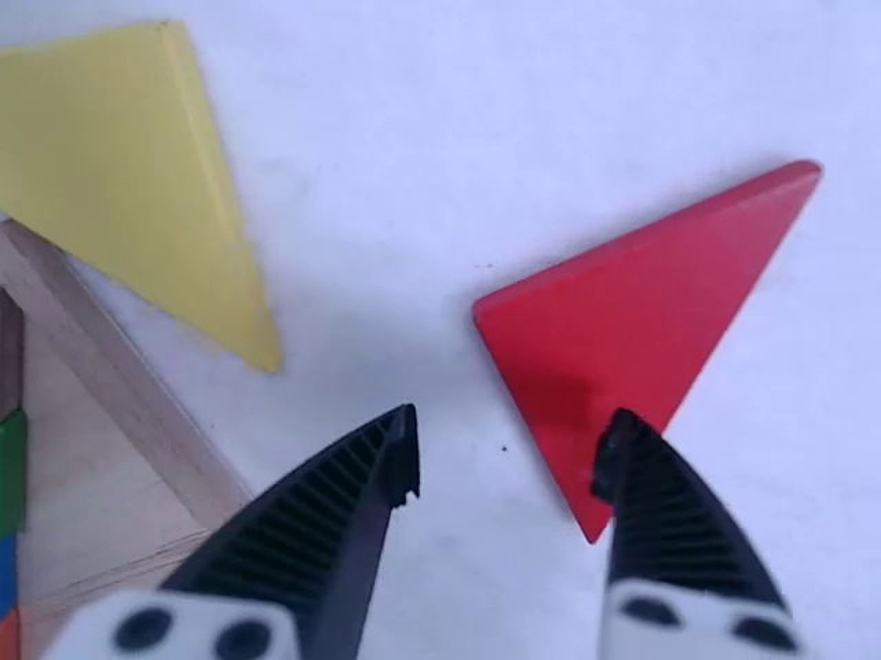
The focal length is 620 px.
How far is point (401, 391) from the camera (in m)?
0.144
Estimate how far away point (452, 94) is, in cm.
11.4
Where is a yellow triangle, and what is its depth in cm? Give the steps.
Location: (114, 171)
Edges: (48, 237), (231, 183)
Size in pixels = √((231 − 48)² + (237 − 183)²) = 191 px
Physical size ≈ 3.7 cm
Distance from the camera = focal length × physical size / size in pixels = 620 × 3.7 / 191 = 12.0 cm
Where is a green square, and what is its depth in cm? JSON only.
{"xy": [14, 429], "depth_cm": 14.8}
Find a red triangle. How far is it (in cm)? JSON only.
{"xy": [616, 326], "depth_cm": 12.9}
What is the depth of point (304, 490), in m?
0.100
